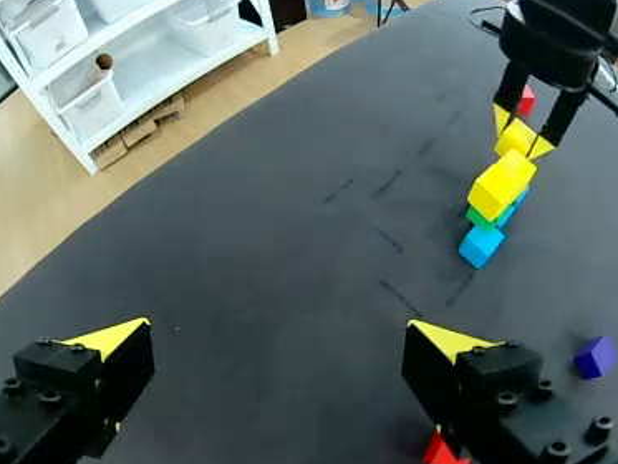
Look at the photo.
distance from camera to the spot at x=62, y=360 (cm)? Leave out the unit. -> 6.4
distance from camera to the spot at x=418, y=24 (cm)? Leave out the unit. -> 51.8
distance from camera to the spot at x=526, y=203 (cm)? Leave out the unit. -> 34.1
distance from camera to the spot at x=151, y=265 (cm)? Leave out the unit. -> 34.5
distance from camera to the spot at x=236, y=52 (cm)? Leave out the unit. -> 148.5
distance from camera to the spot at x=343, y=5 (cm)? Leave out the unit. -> 173.4
